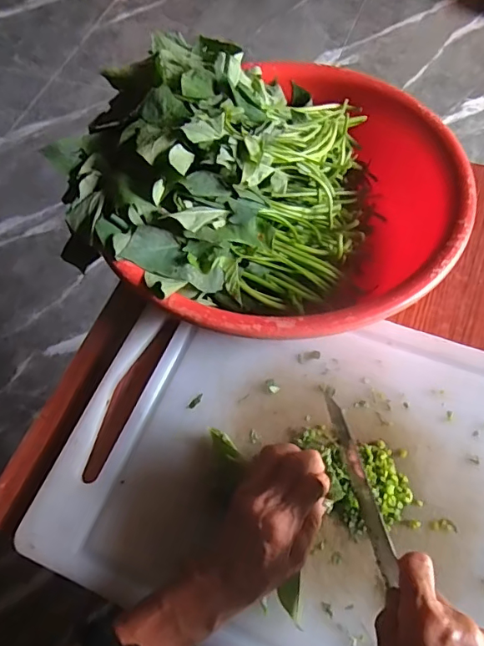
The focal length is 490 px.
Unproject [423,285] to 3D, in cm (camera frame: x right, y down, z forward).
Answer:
(14.4, -3.0, 39.0)

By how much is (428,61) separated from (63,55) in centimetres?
98.8

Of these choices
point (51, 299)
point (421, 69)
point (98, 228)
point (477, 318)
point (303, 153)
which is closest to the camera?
point (98, 228)

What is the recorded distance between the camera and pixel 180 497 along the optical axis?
442 mm

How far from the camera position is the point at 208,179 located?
434mm

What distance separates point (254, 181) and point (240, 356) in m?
0.168

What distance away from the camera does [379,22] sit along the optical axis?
1.393 metres

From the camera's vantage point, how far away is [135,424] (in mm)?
471

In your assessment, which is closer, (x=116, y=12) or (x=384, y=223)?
(x=384, y=223)

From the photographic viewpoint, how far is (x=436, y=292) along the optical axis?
52.7 centimetres

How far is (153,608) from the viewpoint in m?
0.357

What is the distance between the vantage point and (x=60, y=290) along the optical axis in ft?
3.386

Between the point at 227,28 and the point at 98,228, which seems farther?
the point at 227,28

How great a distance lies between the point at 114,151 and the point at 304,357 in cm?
26.2

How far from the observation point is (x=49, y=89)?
1.303 metres

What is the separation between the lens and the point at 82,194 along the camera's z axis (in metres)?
0.428

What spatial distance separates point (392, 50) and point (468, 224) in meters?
1.148

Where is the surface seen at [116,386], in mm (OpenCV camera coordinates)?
(-127, 63, 496)

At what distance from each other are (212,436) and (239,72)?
1.138 ft

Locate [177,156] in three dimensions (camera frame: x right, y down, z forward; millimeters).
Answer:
(-53, -137, 406)

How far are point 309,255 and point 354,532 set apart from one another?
0.796 feet

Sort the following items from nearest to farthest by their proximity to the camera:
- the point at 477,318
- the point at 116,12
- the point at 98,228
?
1. the point at 98,228
2. the point at 477,318
3. the point at 116,12
